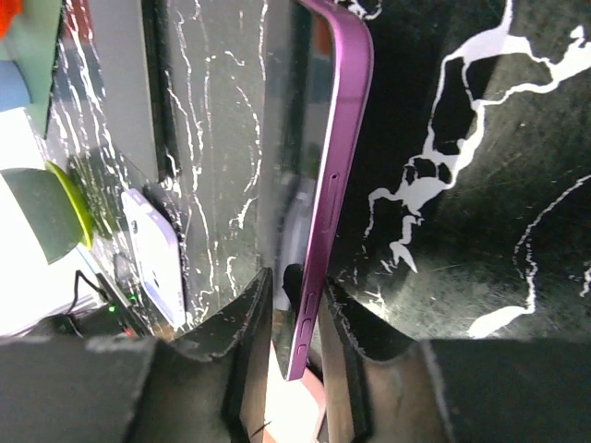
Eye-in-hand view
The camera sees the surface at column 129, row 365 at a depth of 3.5 centimeters.
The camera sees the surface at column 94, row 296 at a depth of 71.7 centimeters.
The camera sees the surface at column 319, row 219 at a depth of 10.7 centimeters.
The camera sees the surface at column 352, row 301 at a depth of 10.3 centimeters.
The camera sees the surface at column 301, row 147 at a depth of 10.8 centimeters.
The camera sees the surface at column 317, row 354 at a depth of 21.0 centimeters.
